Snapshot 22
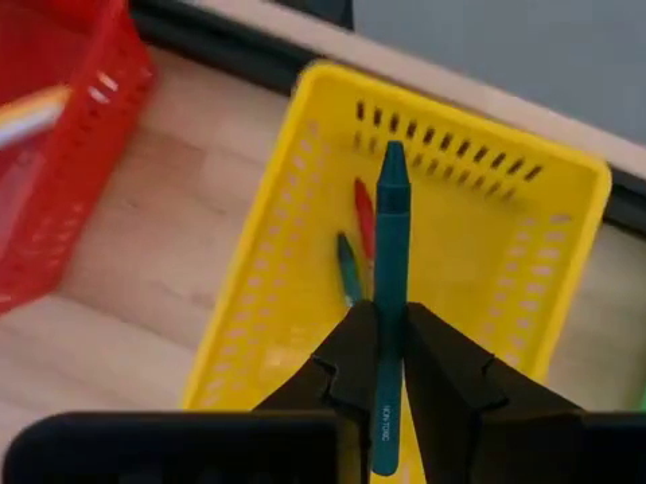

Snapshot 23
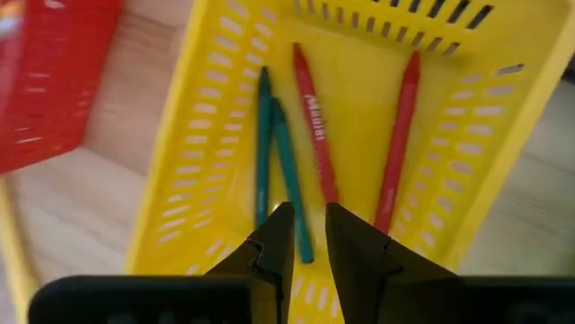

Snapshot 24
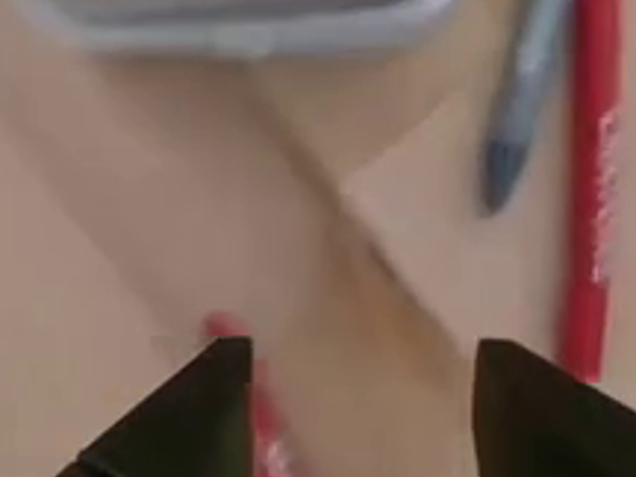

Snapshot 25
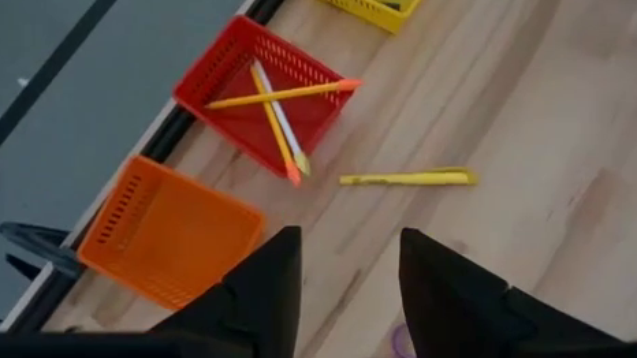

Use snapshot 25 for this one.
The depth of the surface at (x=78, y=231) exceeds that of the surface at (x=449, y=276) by 38.4 cm.
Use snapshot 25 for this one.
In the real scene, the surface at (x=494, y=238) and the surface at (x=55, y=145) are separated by 145.6 cm, point to point.
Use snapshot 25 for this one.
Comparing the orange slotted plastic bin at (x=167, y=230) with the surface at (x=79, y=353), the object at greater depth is the orange slotted plastic bin at (x=167, y=230).
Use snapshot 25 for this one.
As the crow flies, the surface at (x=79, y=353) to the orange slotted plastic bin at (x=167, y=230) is 45.2 cm.
